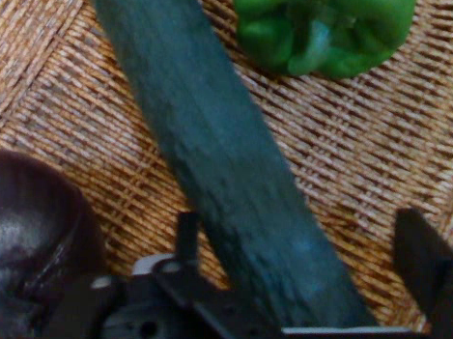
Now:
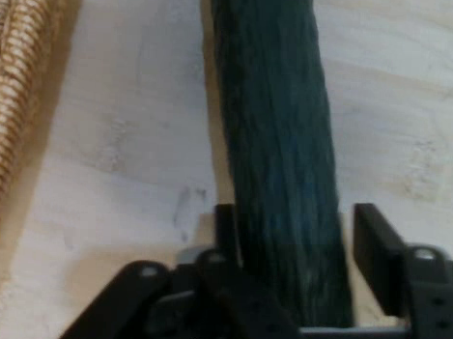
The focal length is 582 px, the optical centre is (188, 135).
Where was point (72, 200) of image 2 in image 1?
out of view
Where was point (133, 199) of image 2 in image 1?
out of view
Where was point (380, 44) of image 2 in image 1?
out of view
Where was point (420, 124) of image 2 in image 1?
out of view
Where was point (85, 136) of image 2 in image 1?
out of view
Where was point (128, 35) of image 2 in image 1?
out of view
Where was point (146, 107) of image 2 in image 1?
out of view
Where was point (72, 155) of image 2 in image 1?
out of view
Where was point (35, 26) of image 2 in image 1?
out of view
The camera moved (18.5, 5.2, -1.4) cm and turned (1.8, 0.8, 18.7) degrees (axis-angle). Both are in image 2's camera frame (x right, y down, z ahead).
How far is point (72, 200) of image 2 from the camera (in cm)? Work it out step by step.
Match in image 1: out of view, so can't triangulate
Depth ~ 23.6 cm
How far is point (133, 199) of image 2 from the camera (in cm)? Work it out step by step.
Match in image 1: out of view, so can't triangulate
Depth ~ 23.4 cm
